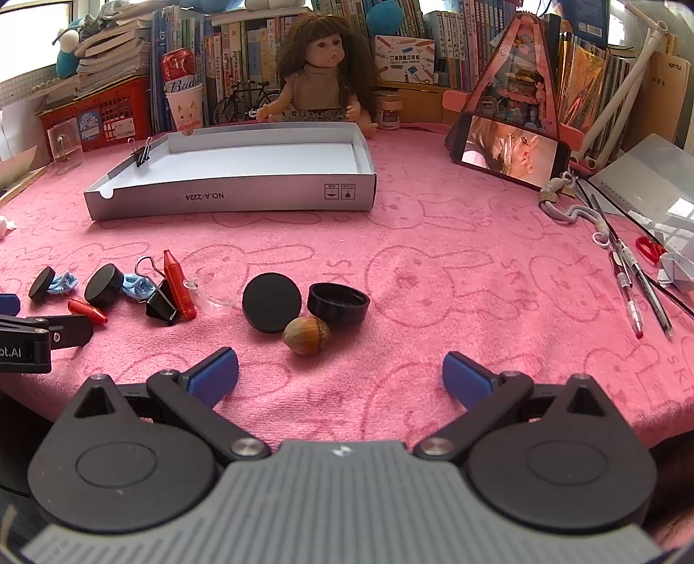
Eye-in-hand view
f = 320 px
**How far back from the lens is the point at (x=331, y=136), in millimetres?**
451

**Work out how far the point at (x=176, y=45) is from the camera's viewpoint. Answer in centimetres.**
48.6

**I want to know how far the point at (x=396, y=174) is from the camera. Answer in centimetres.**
36.9

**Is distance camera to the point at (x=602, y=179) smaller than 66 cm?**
yes

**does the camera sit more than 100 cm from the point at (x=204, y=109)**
no

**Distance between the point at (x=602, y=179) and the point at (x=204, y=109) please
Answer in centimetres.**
80.0

